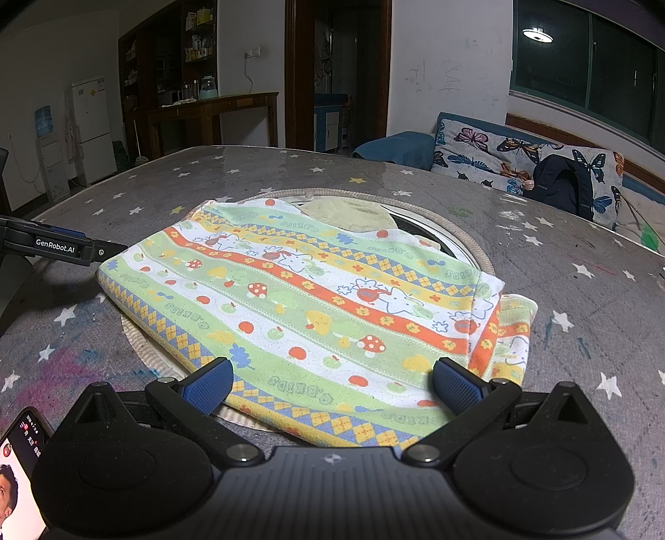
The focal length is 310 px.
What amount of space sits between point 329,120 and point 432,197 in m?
2.938

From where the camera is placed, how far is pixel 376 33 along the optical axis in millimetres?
2819

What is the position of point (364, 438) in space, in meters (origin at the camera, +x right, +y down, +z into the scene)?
(0.011, 0.060, 0.109)

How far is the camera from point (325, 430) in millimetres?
113

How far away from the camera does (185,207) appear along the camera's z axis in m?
0.327

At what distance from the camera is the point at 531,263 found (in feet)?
0.798

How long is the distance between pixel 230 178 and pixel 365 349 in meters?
0.368

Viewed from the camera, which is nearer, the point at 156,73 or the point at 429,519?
the point at 429,519

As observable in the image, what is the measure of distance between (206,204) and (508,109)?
6.136 feet

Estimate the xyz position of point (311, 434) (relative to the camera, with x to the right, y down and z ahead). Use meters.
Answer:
(-0.010, 0.060, 0.113)

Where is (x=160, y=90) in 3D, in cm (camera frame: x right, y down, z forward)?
(-226.8, -251.2, 289.8)

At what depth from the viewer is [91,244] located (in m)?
0.175

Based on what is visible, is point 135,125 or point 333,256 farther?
point 135,125

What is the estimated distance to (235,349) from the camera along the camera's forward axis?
0.140 meters

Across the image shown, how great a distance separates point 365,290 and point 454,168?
1.503 metres

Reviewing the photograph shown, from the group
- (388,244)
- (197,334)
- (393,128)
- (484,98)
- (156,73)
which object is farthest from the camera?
(156,73)

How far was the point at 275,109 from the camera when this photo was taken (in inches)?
82.14

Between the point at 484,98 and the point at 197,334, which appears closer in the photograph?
the point at 197,334

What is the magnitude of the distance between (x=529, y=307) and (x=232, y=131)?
2.759m

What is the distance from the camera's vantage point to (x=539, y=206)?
38.3 centimetres

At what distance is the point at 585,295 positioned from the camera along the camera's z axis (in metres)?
0.205

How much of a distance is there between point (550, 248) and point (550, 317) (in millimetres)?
133

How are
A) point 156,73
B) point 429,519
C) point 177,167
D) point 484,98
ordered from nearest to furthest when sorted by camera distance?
point 429,519, point 177,167, point 484,98, point 156,73
